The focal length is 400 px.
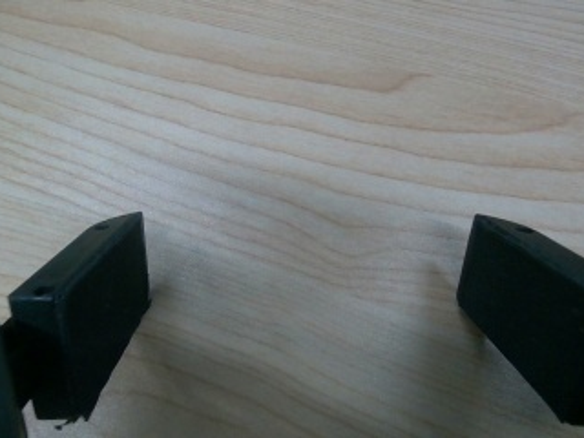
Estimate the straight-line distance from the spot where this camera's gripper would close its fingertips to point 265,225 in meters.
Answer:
0.010

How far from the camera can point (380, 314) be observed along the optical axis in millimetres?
101

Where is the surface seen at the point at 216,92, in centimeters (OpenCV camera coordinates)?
(-2.6, -4.3, 13.3)

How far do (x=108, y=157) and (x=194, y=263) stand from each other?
0.046 m

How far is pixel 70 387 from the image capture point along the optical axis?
59 millimetres

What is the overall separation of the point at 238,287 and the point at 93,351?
42 mm

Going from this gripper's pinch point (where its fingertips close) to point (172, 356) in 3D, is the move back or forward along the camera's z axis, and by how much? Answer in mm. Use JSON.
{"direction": "back", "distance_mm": 19}

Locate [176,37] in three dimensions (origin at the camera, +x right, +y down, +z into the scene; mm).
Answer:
(-43, -68, 145)

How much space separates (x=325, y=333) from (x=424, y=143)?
0.222 ft

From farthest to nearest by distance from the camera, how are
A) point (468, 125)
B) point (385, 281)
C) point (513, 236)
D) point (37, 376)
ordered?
point (468, 125), point (385, 281), point (513, 236), point (37, 376)

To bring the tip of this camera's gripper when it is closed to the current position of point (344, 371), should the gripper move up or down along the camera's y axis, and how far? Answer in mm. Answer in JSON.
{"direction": "down", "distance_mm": 29}

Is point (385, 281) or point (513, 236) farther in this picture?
point (385, 281)

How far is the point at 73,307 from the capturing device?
5.9cm

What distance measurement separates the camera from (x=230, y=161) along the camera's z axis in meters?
0.120

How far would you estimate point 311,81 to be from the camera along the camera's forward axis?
0.452 feet

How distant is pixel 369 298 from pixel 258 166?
0.163ft

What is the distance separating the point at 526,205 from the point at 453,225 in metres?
0.023

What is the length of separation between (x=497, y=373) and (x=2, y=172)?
14.6 centimetres

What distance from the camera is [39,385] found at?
0.059 meters

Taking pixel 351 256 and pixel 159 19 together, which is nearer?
pixel 351 256

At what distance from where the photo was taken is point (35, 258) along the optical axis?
4.04 inches

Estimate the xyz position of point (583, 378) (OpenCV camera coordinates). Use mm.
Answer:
(45, 25, 64)

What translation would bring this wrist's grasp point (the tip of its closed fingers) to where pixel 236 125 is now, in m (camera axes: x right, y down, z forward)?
(-0.019, -0.037, 0.014)

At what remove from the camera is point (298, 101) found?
0.133 meters

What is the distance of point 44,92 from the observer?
13.0 centimetres

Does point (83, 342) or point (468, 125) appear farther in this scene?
point (468, 125)

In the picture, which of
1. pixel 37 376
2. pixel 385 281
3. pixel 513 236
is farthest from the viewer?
pixel 385 281
